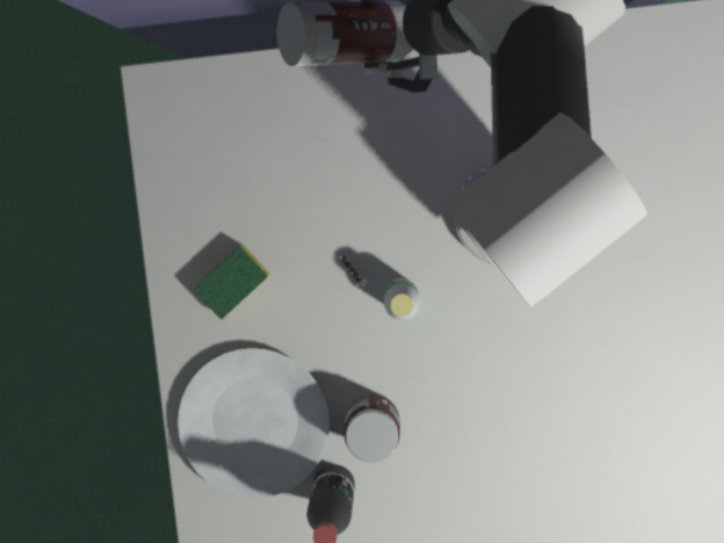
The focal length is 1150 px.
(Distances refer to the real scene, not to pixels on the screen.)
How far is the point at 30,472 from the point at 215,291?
0.94 metres

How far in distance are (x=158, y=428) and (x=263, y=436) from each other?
2.346 feet

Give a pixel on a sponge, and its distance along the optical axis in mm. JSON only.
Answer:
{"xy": [231, 282], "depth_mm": 1598}

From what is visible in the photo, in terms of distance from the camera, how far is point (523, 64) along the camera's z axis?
96.9 cm

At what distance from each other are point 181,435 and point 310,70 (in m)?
0.55

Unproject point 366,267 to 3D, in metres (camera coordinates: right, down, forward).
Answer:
(0.006, -0.006, 1.626)

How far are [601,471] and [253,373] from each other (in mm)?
516

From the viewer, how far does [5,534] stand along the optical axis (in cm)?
234.1

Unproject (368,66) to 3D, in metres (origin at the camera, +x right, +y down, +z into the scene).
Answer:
(0.007, -0.234, 1.302)

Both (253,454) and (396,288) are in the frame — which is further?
(253,454)

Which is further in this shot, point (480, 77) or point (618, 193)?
point (480, 77)

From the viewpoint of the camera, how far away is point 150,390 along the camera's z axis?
230.2cm

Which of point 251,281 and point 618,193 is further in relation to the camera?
point 251,281

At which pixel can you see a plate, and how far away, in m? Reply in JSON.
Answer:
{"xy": [253, 422], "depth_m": 1.650}

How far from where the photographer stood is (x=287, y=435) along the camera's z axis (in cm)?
165.0

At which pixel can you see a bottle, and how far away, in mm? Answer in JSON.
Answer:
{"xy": [341, 33], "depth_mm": 1258}

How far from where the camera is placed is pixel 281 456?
165.3cm

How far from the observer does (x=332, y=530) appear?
1429 millimetres

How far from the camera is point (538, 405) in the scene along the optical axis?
1.64 meters

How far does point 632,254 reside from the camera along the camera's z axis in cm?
161.4
